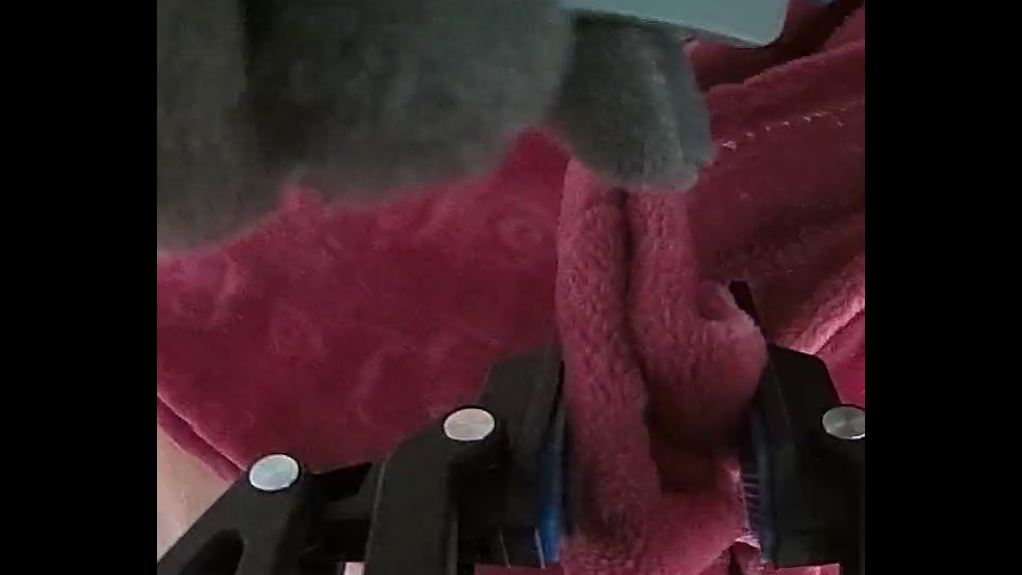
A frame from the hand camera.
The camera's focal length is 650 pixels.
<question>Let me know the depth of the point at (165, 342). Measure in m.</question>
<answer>Seen from the camera, the point at (165, 342) lies at a depth of 0.229 m.</answer>
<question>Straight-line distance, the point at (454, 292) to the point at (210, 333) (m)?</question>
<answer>The real-world distance between the point at (454, 292) and the point at (210, 333) is approximately 0.096 m.</answer>
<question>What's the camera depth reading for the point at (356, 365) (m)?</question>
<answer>The point at (356, 365) has a depth from the camera of 0.214 m.</answer>
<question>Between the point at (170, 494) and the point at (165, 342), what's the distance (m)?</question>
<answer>The real-world distance between the point at (170, 494) and the point at (165, 342) is approximately 0.059 m.</answer>
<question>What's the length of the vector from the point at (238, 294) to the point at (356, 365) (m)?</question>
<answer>The straight-line distance between the point at (238, 294) and the point at (356, 365) is 0.054 m.</answer>
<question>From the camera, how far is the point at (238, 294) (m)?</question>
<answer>The estimated depth of the point at (238, 294) from the camera is 0.226 m.</answer>
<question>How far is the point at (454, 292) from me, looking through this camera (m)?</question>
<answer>The photo places the point at (454, 292) at a depth of 0.218 m.</answer>
